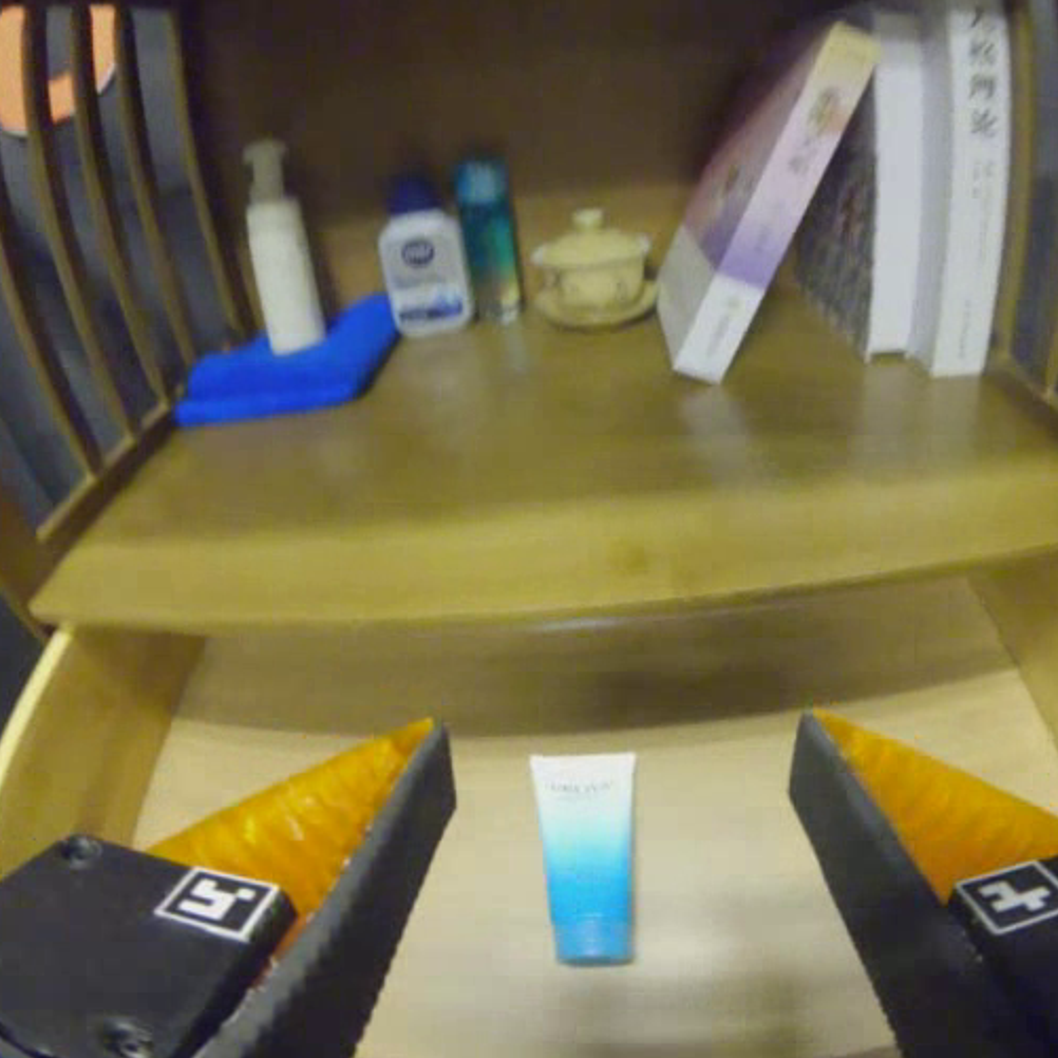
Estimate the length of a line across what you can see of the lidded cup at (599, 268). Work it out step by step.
Actual size ≈ 8.6 cm
Edges: (529, 273), (649, 265)
Size in pixels = sqrt((649 - 529)^2 + (273 - 265)^2) = 120 px
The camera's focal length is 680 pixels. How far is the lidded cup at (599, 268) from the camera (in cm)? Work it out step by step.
Depth = focal length * actual size / size in pixels = 680 * 8.6 / 120 = 48.7 cm
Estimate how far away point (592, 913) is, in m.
0.223
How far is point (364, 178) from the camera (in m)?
0.474
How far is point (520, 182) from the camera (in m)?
0.490
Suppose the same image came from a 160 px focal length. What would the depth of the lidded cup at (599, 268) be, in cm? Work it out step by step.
Depth = focal length * actual size / size in pixels = 160 * 8.6 / 120 = 11.5 cm
